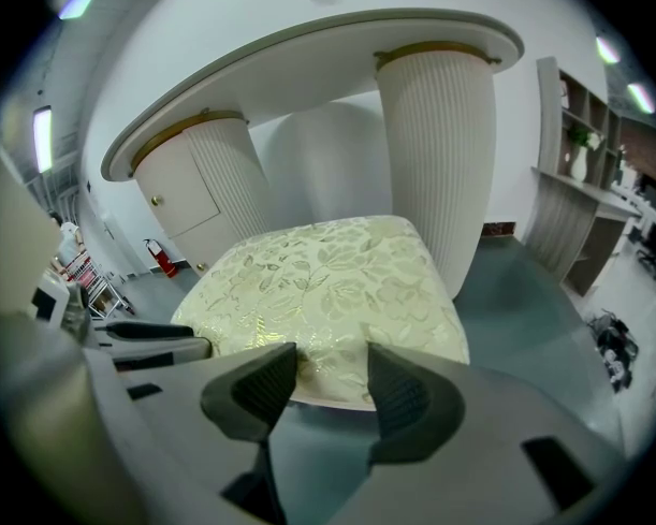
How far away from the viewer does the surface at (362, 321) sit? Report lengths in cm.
11.6
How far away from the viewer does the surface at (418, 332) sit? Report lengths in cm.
10.6
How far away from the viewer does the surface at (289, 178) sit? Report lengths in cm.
72.9
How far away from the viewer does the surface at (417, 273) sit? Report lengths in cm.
13.2
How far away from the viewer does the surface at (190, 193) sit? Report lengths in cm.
30.5
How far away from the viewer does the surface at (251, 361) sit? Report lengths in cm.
7.5
